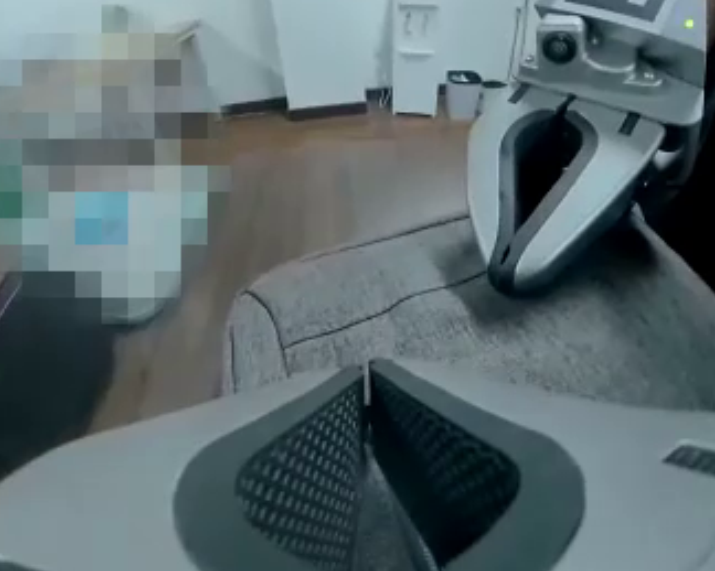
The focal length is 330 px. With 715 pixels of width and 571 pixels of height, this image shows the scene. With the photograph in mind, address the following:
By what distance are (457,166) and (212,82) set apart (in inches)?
89.39

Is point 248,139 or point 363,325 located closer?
point 363,325

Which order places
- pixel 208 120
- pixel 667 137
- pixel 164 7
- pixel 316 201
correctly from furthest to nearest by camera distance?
1. pixel 208 120
2. pixel 164 7
3. pixel 316 201
4. pixel 667 137

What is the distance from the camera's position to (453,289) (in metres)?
0.164

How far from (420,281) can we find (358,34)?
2.114 metres

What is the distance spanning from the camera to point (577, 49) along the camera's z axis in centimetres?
11.6

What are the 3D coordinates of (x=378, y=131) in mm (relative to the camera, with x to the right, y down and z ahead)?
(130, -960, 1914)

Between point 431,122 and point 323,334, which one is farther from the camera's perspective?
point 431,122

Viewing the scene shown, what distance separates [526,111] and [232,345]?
0.672 ft

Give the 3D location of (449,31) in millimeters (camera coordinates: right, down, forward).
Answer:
(633, -1685, 1756)

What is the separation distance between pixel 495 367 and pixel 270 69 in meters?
2.406

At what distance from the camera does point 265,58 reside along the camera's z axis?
1.837 m

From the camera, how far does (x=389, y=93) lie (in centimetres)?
198.0

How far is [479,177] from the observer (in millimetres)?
150

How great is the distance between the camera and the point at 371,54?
1752 millimetres

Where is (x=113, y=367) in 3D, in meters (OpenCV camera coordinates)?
(-0.218, 0.085, 0.273)

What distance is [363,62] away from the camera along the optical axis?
178.9 cm

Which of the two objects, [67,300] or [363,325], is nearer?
[363,325]

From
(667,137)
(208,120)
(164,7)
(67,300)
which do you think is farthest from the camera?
(208,120)

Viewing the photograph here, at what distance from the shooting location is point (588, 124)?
12.5 cm

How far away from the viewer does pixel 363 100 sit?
198.9cm

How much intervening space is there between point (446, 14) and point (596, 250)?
2356mm

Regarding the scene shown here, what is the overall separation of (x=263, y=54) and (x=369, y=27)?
75.2 cm
